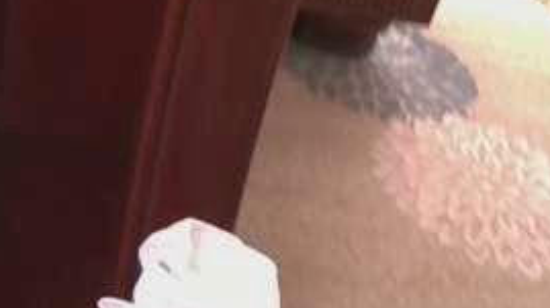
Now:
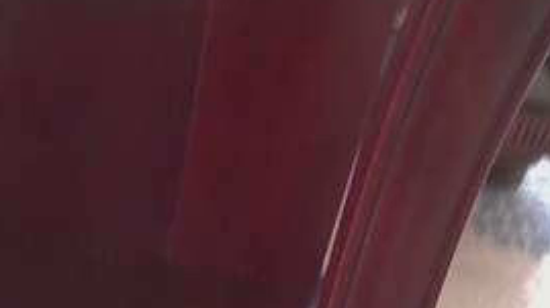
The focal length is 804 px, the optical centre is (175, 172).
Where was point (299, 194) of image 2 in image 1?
[136, 48]
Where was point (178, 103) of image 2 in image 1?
out of view
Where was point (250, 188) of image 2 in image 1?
[83, 43]
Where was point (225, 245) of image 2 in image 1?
[60, 108]
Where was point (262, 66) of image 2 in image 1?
out of view
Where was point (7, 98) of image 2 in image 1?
out of view
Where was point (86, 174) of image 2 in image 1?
out of view
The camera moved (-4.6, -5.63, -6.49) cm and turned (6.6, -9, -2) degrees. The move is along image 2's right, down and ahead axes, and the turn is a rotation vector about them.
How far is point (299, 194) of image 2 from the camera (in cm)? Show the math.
In image 1: (136, 48)
Lens distortion: small
With the camera's turn undone = (136, 48) rotated by (-6.6, 9, 2) degrees = (265, 142)
Parallax in y = 142 - 194 = -52 px
Pixels from centre = 142 - 172 = -30 px
Depth = (focal length · move down - pixels from centre · move ahead) / parallax = (804 · (-5.63) - (-30) · (-6.49)) / (-52) = (-4526.52 - 194.7) / (-52) = -4721.22 / (-52) = 90.8 cm
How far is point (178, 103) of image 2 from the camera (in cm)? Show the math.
In image 1: out of view, so can't triangulate
Estimated depth ≈ 87.2 cm
